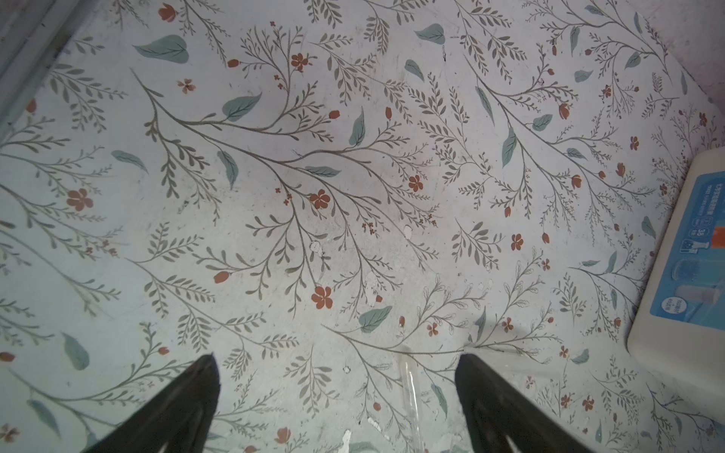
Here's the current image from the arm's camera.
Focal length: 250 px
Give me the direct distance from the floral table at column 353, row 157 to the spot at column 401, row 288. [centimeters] 12 centimeters.
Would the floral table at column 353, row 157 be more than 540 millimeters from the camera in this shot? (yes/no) No.
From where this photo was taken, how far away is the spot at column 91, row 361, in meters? 0.17 meters.
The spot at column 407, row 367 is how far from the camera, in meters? 0.23 meters.
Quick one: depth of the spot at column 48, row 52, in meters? 0.17 meters.
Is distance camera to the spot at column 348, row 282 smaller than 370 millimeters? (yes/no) Yes.
